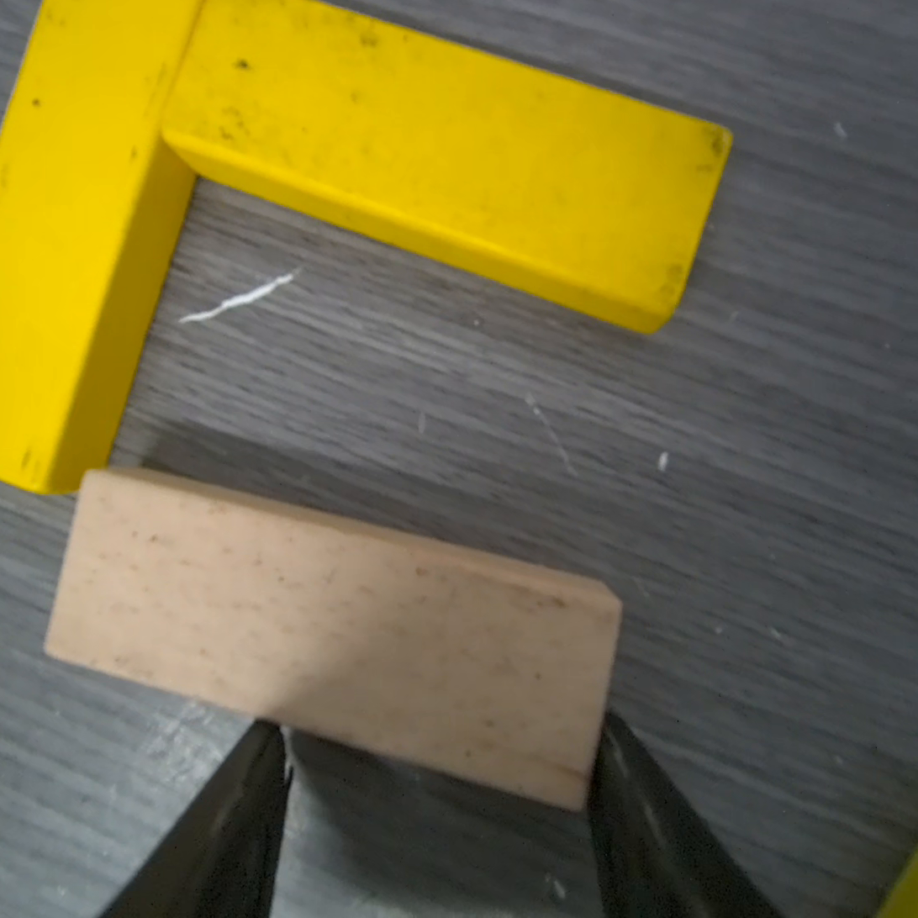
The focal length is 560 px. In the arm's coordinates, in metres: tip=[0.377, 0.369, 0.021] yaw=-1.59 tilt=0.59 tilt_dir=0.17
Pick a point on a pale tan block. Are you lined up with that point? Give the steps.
Pale tan block: pixel (333, 625)
Where the gripper would land: (452, 740)
Offset right in the image ~ -0.017 m
Offset up in the image ~ 0.020 m
Image right, in the arm's axes = (cos(yaw), sin(yaw)) = (cos(-1.59), sin(-1.59)) = (-0.019, -1.000)
Image up, in the arm's axes = (-sin(yaw), cos(yaw)) = (1.000, -0.019)
Move = offset right * image right + offset up * image up = -0.017 * (-0.019, -1.000) + 0.020 * (1.000, -0.019) = (0.020, 0.017) m
Target = tip + move = (0.377, 0.369) + (0.020, 0.017) = (0.397, 0.386) m
Distance to move = sqrt(0.020**2 + 0.017**2) = 0.026 m
Lined up (within 0.02 m)? 0.026 >= 0.02, so no
